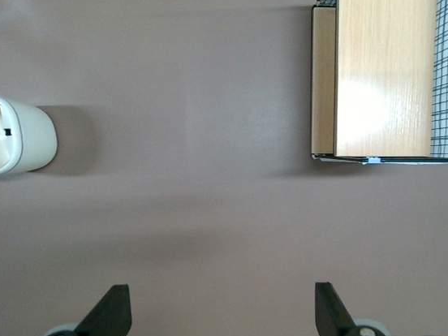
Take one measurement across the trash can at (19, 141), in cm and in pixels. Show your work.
Physical span ≈ 11.5 cm
Opposite edges: (19, 103), (19, 171)
Apparent span = 171 − 103 = 68 px
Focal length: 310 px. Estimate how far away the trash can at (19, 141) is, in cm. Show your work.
Distance = focal length × physical span ÷ apparent span = 310 × 11.5 ÷ 68 = 52.4 cm
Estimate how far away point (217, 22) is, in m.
0.619
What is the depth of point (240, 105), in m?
0.635
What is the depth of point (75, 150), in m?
0.626
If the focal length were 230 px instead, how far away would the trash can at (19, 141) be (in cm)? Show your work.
Distance = focal length × physical span ÷ apparent span = 230 × 11.5 ÷ 68 = 38.9 cm
